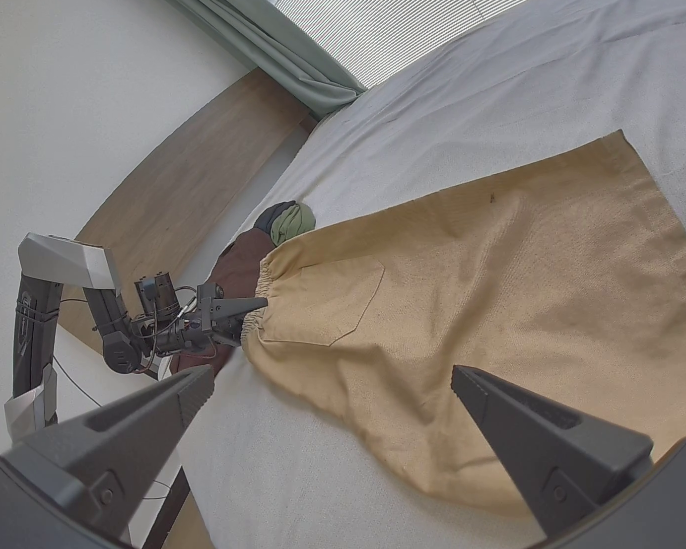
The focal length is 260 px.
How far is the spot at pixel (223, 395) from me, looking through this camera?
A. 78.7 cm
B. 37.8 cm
B.
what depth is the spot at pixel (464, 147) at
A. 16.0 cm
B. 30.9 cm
B.
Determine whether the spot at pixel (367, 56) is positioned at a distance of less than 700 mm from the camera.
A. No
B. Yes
A.
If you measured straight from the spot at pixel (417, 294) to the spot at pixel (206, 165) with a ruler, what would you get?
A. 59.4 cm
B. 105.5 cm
B.
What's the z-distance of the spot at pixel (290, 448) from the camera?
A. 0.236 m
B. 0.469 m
A.
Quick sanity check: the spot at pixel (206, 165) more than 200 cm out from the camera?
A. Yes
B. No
B.
